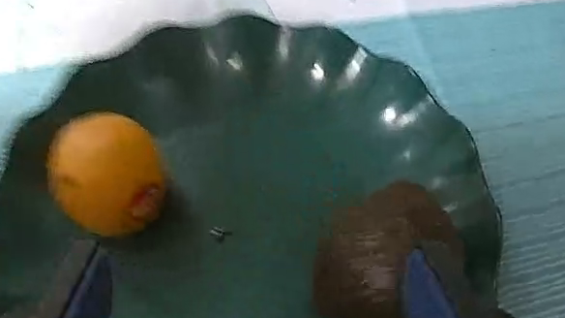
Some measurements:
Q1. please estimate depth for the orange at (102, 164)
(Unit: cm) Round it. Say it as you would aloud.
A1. twenty-four centimetres

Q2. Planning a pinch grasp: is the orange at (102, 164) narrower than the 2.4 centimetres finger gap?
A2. no

